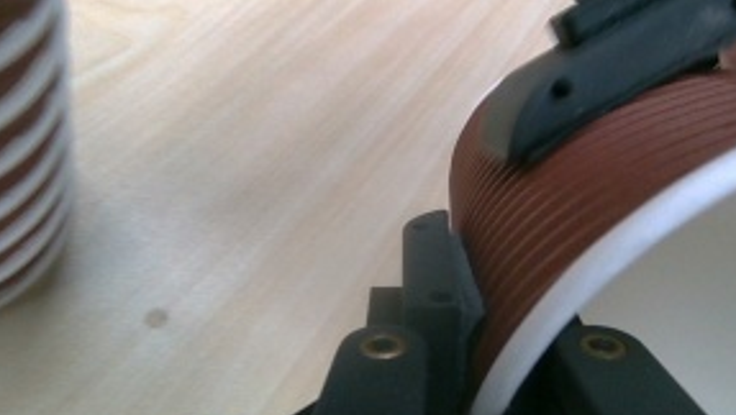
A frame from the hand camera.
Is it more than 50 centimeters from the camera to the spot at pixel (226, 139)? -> No.
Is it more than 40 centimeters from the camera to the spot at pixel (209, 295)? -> No.
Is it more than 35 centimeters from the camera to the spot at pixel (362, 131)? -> No.
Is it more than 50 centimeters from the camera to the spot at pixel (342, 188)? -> No.
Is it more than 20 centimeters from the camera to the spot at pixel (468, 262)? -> No.
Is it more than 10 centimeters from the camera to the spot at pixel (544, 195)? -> No.
